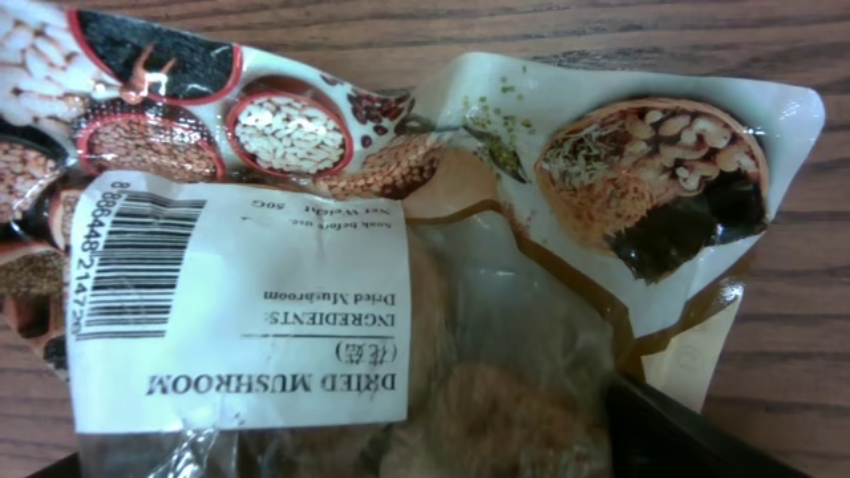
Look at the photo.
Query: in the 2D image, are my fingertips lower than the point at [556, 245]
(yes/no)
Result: Yes.
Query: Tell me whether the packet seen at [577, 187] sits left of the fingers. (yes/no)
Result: no
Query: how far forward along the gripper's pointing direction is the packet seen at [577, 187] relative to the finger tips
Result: Approximately 0.4in.
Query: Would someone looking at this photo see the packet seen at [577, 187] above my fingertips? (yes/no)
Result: Yes.
